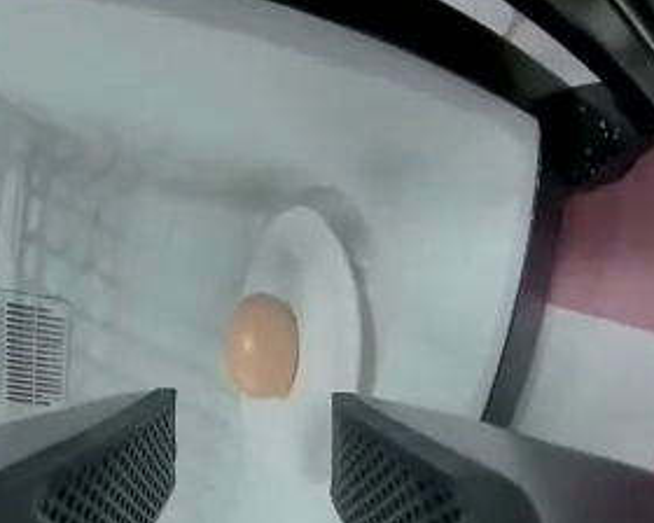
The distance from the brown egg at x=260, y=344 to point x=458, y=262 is 11.3 centimetres.
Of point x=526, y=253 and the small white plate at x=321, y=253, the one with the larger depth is the small white plate at x=321, y=253.
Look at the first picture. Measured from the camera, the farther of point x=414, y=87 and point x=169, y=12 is point x=414, y=87.
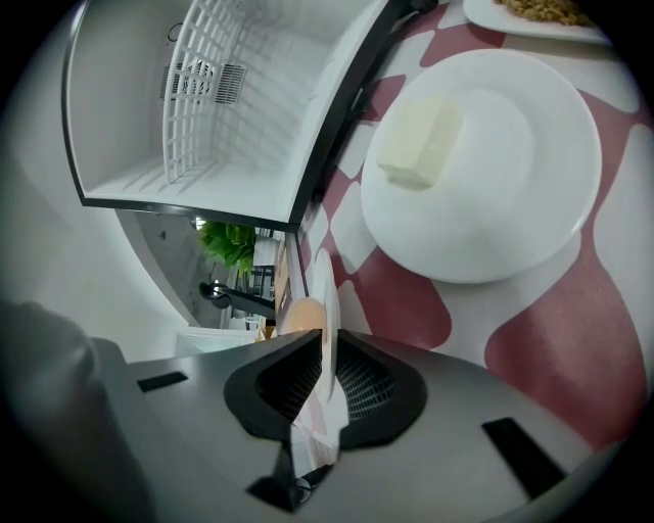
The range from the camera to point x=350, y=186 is 17.6 centimetres.
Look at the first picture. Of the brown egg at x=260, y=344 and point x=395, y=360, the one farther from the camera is the brown egg at x=260, y=344.
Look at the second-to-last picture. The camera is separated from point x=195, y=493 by 30.3 centimetres.
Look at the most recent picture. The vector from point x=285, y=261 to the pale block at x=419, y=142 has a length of 30.8 centimetres.
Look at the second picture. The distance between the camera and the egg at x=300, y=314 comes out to 14.1 centimetres.
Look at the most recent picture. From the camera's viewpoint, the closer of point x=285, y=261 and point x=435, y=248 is point x=435, y=248.
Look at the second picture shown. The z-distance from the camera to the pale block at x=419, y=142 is 6.8 centimetres.
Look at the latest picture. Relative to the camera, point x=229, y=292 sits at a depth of 74.6 centimetres.
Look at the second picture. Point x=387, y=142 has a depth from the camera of 8.5 centimetres.
